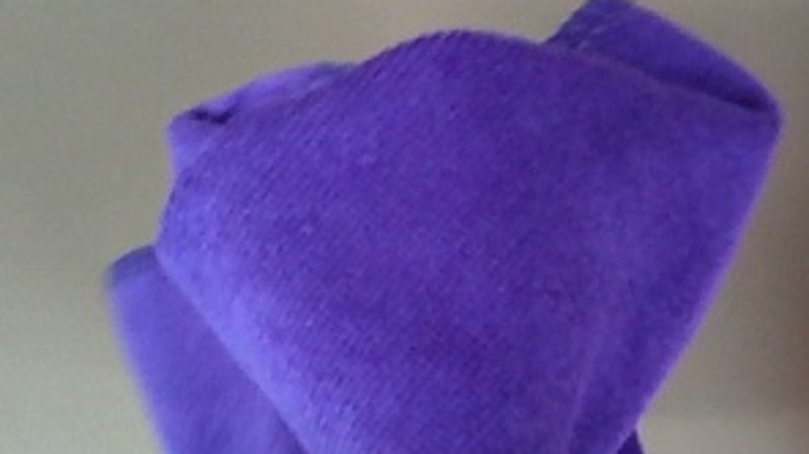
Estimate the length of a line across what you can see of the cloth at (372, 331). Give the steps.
Actual span ≈ 9.1 cm
Opposite edges: (115, 313), (677, 354)
Span in the image = √((677 − 115)² + (354 − 313)²) = 563 px
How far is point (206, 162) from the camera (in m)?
0.155
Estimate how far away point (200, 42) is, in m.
0.316
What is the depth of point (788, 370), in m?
0.394
